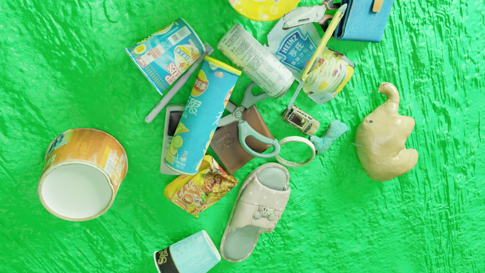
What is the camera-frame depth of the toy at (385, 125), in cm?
77.0
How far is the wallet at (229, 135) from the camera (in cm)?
71.5
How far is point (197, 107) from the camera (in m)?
0.60
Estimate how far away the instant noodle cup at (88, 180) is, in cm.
62.8
